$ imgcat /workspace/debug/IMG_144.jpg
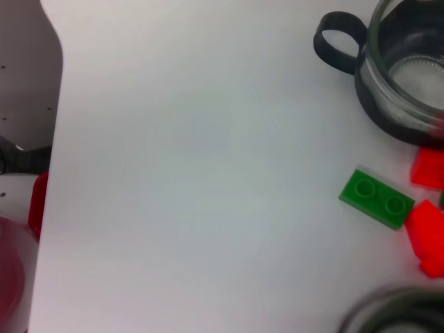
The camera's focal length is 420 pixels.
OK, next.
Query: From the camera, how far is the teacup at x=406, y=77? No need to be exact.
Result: It's 23 cm away.
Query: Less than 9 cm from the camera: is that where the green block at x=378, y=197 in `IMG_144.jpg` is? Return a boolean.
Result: false
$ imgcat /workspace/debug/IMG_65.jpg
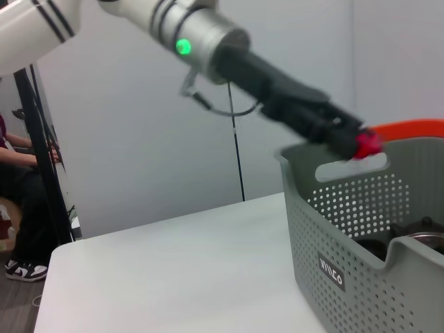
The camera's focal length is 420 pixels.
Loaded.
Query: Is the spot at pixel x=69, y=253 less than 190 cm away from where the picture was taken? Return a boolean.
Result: true
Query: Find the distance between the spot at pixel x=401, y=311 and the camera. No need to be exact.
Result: Around 33 cm.
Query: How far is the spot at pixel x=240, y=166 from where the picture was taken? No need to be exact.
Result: 100 cm from the camera.
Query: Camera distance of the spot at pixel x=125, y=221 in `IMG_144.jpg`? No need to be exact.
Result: It's about 22 cm away.
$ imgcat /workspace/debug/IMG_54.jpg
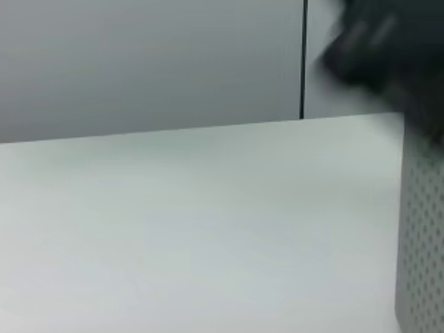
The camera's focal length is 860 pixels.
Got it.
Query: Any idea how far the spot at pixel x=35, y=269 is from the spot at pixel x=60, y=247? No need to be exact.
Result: Somewhere around 3 cm.
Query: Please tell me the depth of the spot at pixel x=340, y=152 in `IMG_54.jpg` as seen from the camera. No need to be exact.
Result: Roughly 80 cm.
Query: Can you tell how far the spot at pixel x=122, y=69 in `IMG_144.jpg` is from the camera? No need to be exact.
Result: About 25 cm from the camera.
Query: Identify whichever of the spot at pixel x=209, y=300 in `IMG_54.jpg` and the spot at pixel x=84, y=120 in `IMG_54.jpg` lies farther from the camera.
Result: The more distant is the spot at pixel x=84, y=120 in `IMG_54.jpg`.
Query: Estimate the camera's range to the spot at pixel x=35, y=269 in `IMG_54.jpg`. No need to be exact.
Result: It's 63 cm away.
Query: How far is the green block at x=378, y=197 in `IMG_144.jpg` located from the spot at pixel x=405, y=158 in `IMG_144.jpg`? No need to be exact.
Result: They're about 3 cm apart.
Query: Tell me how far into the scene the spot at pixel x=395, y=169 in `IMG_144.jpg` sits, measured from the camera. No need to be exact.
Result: That's 22 cm.
